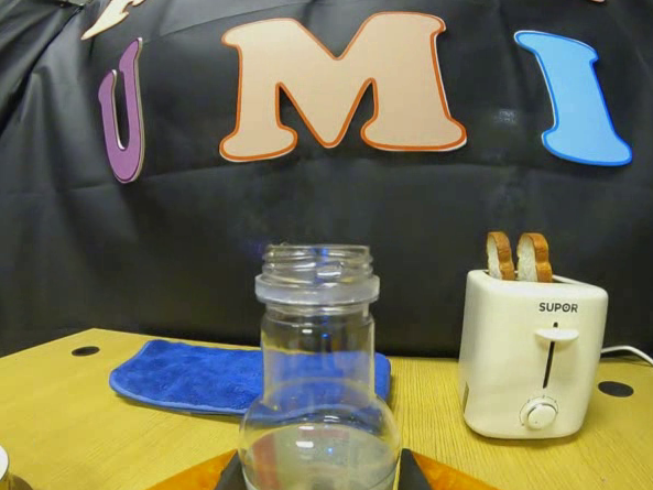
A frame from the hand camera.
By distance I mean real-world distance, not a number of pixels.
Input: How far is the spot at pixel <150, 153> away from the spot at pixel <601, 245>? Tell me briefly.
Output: approx 31.0 inches
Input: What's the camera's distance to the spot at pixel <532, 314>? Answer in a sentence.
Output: That's 9.6 inches.
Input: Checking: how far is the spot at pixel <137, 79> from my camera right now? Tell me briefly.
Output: Estimated at 18.0 inches.
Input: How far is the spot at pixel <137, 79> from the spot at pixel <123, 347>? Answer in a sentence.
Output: My estimate is 21.3 inches.
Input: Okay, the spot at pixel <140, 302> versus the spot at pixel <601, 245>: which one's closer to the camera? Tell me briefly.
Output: Should be the spot at pixel <601, 245>.
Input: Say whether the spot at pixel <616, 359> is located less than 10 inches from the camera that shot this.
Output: No.
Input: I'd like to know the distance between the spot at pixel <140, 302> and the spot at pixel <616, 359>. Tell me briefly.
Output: Straight line: 35.5 inches.
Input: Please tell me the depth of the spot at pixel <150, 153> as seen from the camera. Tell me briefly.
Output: Maybe 23.0 inches.
